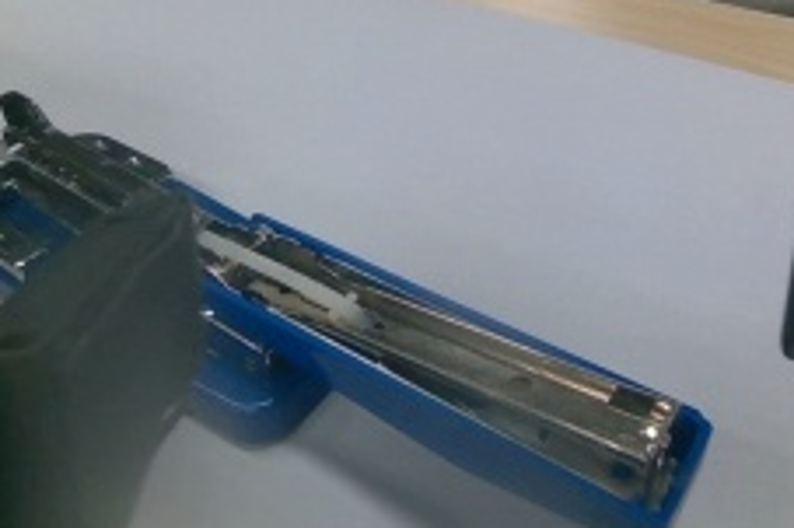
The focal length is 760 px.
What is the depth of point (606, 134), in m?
0.26
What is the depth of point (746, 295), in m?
0.20
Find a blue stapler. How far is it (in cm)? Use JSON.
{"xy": [547, 424], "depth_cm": 13.2}
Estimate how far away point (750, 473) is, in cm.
16.1
